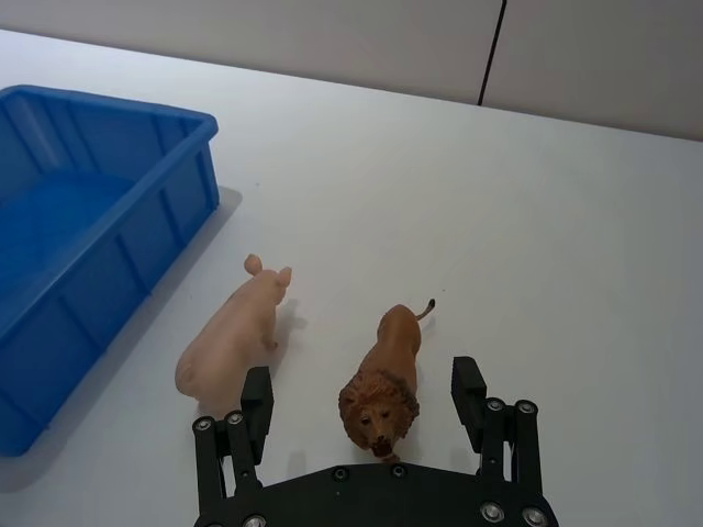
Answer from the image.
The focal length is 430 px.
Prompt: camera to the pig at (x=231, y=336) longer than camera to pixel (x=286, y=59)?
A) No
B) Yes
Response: A

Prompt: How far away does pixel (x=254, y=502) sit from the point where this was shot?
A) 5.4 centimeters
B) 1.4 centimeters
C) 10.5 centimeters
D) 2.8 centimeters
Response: C

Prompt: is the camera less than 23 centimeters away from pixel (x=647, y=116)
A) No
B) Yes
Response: A

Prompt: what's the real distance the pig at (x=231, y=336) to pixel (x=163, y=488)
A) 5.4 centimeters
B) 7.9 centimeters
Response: B

